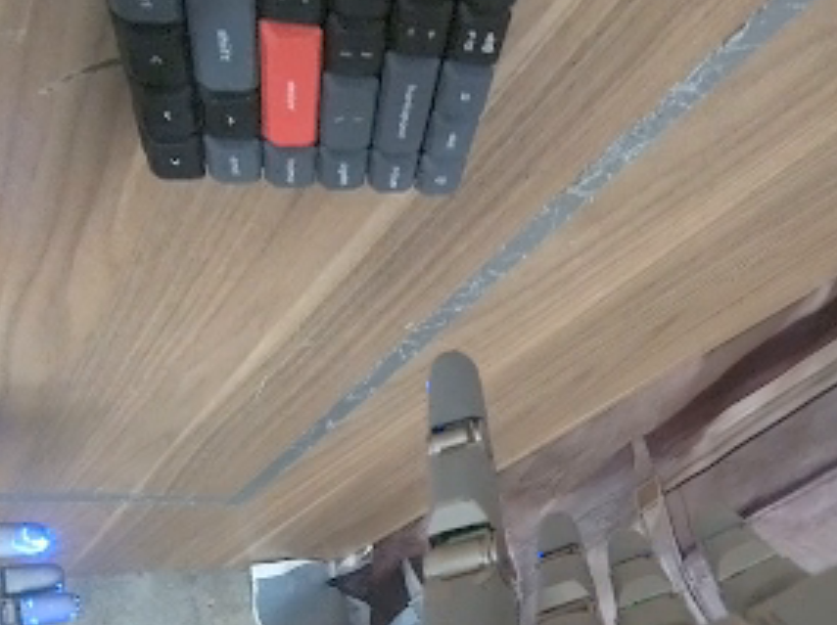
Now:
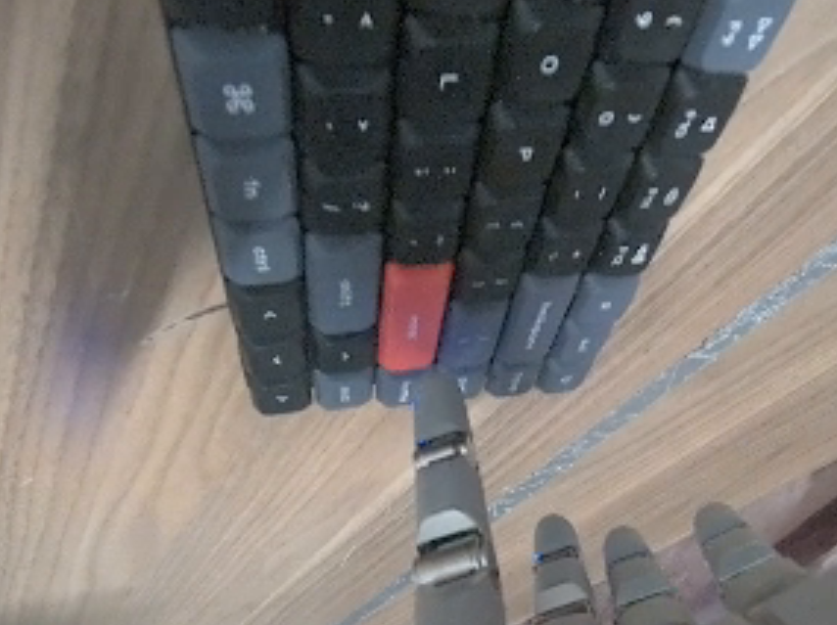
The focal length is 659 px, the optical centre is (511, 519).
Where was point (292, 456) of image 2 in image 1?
[196, 251]
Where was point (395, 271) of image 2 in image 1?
[268, 27]
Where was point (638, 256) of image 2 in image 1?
[488, 45]
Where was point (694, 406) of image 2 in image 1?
[580, 252]
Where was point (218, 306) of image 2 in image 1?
[112, 60]
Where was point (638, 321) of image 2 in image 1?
[515, 139]
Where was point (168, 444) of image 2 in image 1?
[74, 219]
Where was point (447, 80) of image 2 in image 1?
out of view
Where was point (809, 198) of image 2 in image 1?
[654, 25]
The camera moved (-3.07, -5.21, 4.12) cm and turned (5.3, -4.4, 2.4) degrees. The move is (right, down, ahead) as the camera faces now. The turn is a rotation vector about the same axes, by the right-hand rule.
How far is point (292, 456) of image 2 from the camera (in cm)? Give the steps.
Same point in image 1: (196, 251)
Lens distortion: small, but non-square pixels can throw off triangulation
Estimated depth ≈ 27.1 cm
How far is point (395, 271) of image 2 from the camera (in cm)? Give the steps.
Same point in image 1: (268, 27)
Lens distortion: small, but non-square pixels can throw off triangulation
Estimated depth ≈ 16.3 cm
